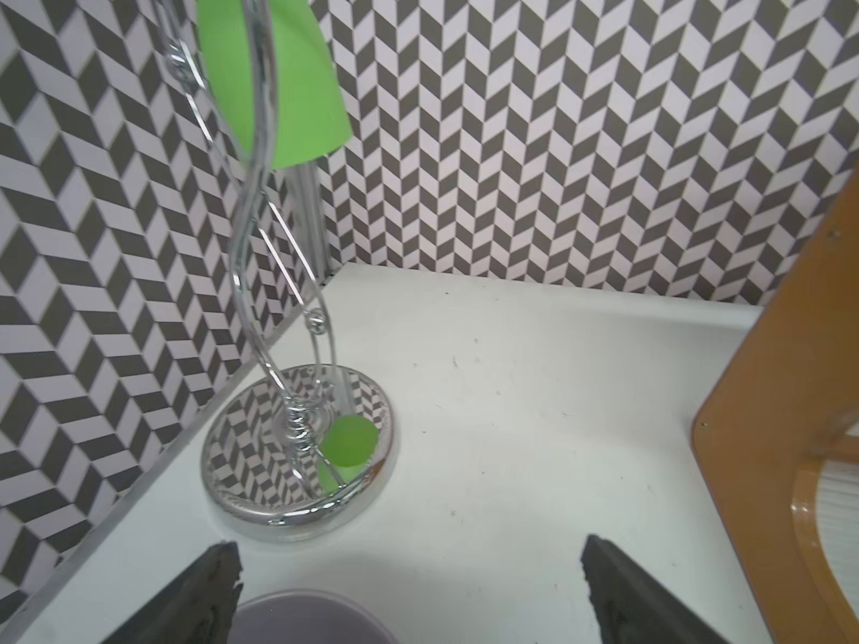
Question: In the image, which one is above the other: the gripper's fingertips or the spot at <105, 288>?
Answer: The spot at <105, 288>

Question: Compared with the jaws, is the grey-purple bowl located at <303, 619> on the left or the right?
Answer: Left

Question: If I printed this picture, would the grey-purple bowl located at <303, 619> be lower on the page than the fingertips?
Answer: Yes

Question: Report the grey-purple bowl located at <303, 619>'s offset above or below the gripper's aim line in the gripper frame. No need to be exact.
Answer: 91 mm down

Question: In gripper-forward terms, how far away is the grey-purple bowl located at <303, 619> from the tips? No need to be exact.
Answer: 31 mm

